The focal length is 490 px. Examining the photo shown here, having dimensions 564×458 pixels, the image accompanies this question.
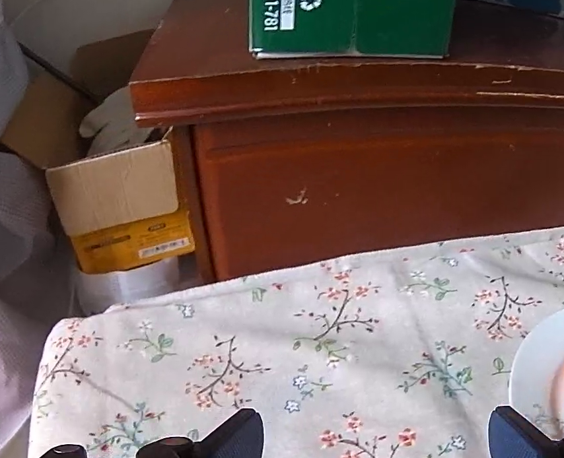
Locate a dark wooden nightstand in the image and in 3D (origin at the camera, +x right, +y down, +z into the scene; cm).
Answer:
(430,159), at (10.1, -5.0, 33.0)

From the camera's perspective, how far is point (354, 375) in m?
0.30

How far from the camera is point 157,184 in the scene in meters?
0.45

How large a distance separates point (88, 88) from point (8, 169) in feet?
0.96

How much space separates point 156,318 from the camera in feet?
1.12

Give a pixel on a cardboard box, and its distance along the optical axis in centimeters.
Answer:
[119,204], 45.2 centimeters

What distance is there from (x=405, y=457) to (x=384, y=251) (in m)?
0.17

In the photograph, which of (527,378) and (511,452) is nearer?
(511,452)

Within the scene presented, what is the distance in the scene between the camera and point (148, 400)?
294 millimetres

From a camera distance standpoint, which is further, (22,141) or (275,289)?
(22,141)

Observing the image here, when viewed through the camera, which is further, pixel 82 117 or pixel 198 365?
pixel 82 117

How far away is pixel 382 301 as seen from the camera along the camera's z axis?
0.34 m

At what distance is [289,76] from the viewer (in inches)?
10.45

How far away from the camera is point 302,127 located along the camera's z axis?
0.30m

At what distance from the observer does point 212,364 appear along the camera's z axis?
316 mm

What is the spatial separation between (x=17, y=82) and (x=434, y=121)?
1.392ft

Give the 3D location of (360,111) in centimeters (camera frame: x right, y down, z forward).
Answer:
(4.7, -7.4, 30.0)

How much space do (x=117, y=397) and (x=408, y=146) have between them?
25.2cm

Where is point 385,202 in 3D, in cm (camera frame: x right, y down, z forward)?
(7.3, -2.0, 34.8)
